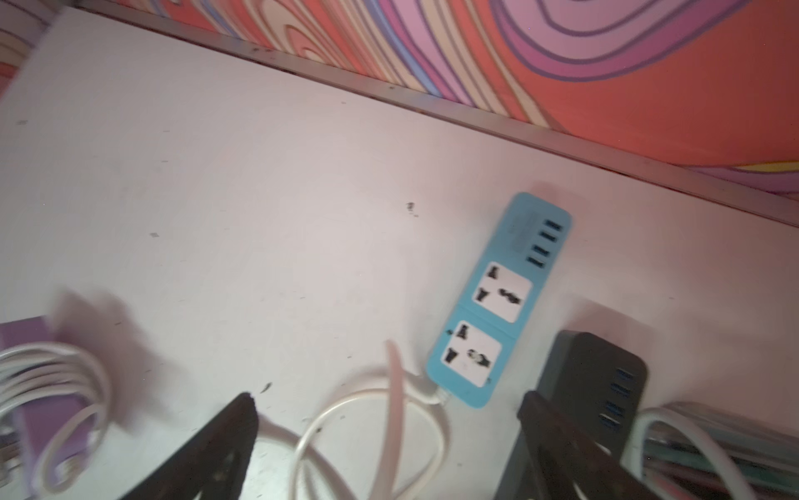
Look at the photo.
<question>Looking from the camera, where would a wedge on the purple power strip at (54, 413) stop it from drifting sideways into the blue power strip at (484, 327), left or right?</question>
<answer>Right.</answer>
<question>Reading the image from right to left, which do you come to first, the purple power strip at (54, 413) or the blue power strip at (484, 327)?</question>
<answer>The blue power strip.</answer>
